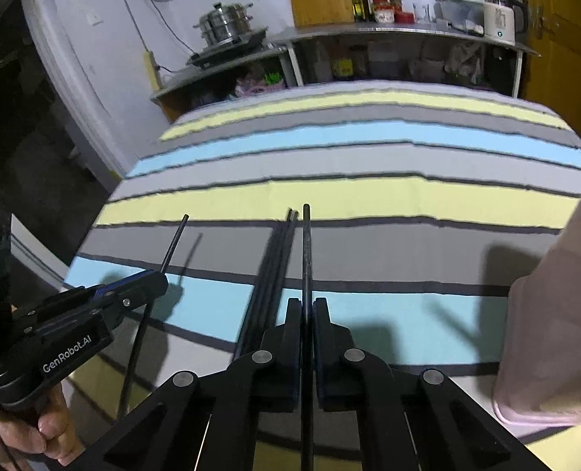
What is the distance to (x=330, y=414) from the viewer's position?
0.111 m

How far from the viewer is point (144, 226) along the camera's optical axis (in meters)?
0.259

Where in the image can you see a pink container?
(573,275)

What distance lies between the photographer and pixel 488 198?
6.34 inches

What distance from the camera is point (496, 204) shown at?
6.13 inches

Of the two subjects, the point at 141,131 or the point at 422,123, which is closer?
the point at 422,123

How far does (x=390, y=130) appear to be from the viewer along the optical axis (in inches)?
9.66

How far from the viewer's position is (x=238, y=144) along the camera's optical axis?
0.307m

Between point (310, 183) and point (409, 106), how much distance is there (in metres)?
0.189

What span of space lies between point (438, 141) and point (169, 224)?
29.4cm

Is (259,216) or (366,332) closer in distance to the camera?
(366,332)

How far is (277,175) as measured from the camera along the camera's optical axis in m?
0.242

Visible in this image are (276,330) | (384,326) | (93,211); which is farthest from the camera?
(93,211)

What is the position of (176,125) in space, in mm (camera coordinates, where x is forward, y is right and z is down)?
(446, -234, -224)

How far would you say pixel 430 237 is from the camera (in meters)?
0.157

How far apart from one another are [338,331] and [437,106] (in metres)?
0.320

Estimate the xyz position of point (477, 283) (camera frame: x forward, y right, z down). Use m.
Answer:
(0.128, 0.119, 0.030)

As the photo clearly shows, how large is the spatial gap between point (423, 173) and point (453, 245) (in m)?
0.076
